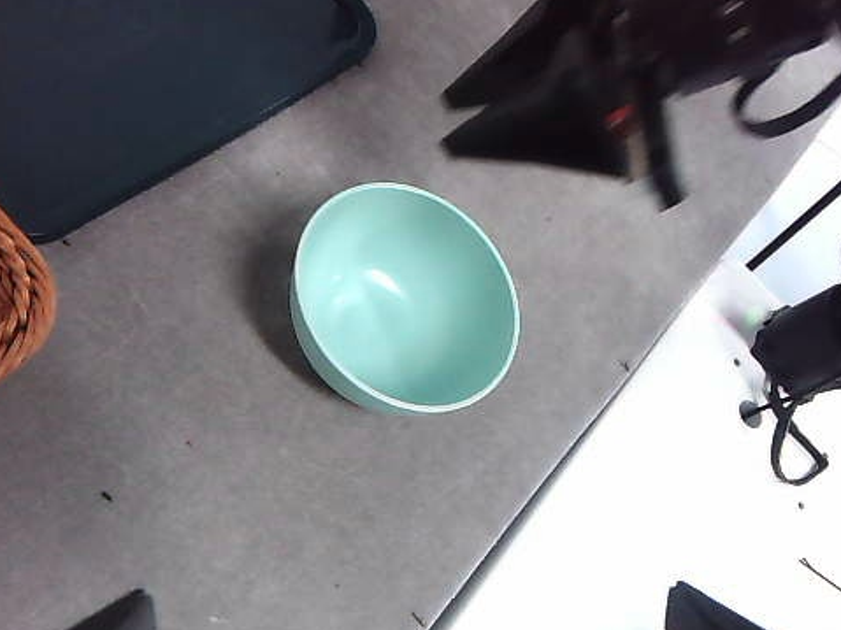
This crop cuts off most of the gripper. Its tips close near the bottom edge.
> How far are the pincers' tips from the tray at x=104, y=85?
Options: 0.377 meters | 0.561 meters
0.377 meters
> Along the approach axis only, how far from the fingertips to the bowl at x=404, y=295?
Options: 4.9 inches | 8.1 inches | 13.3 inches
13.3 inches
